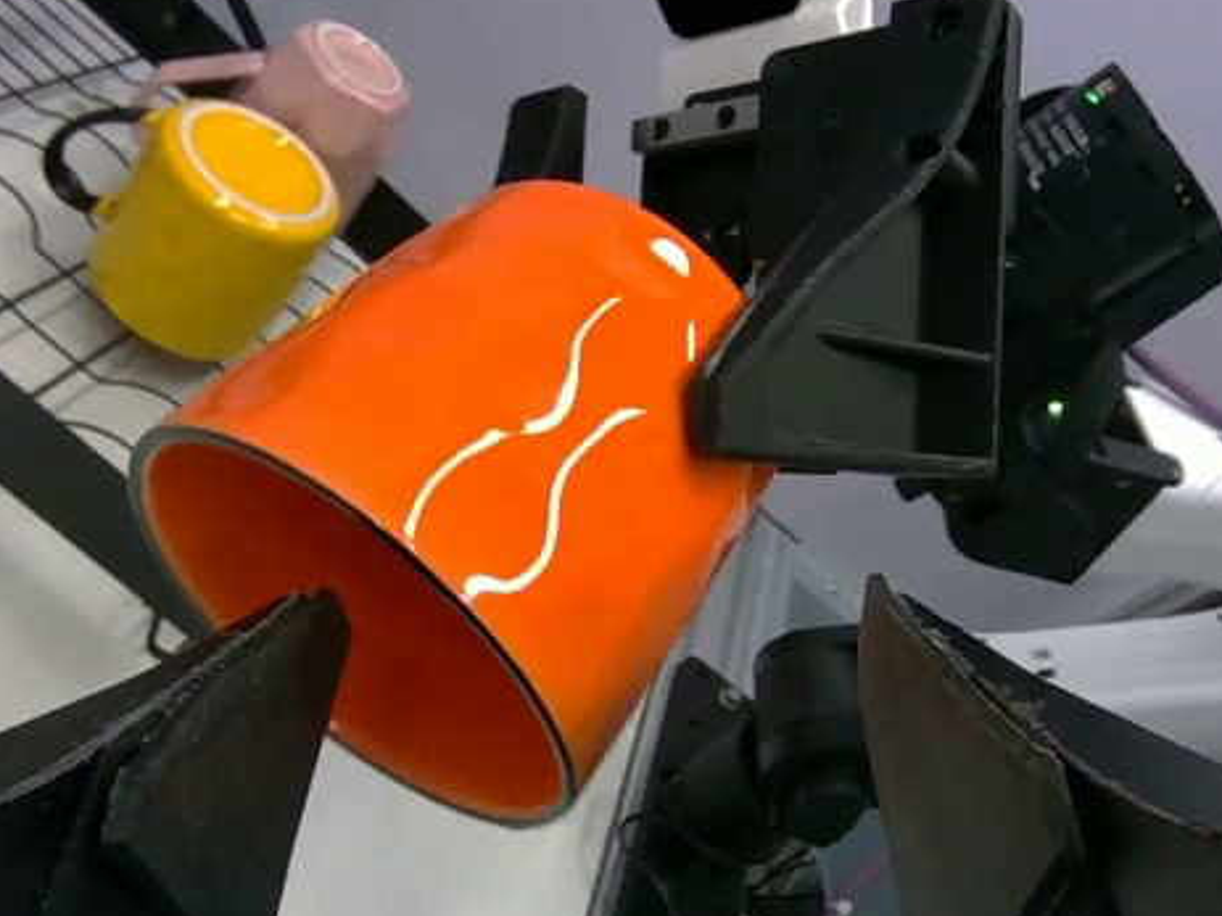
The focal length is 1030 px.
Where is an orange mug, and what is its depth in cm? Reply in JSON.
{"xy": [457, 450], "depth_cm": 13.8}
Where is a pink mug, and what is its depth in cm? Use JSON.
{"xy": [323, 80], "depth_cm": 48.0}
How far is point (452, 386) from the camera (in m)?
0.142
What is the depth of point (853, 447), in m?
0.190
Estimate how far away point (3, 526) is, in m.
0.400
